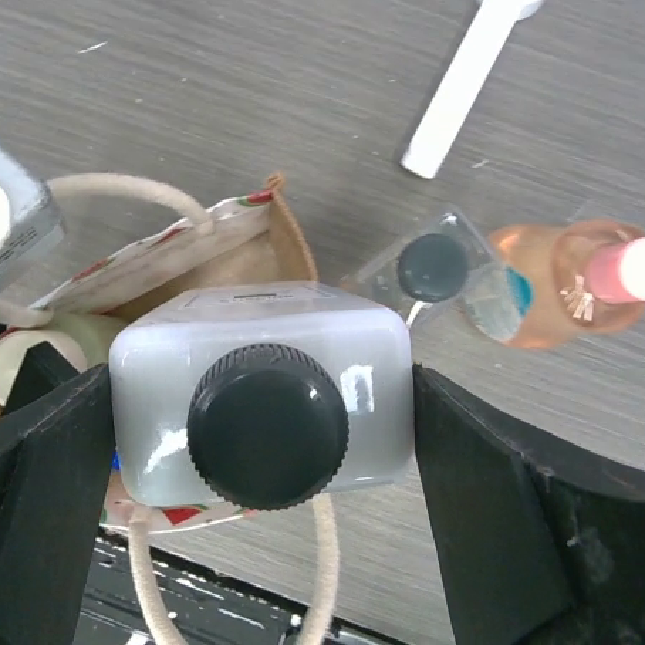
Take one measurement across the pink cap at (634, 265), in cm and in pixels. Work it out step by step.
True span ≈ 2.9 cm
Opposite edges: (628, 241), (643, 300)
Span in pixels = sqrt((643 - 628)^2 + (300 - 241)^2) = 61 px
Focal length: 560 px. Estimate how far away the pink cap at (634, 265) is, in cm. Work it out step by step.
Depth = focal length * true span / span in pixels = 560 * 2.9 / 61 = 26.6 cm
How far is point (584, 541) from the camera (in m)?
0.063
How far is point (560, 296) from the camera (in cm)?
30.5
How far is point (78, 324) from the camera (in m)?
0.358
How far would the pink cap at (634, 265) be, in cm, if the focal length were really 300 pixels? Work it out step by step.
Depth = focal length * true span / span in pixels = 300 * 2.9 / 61 = 14.3 cm
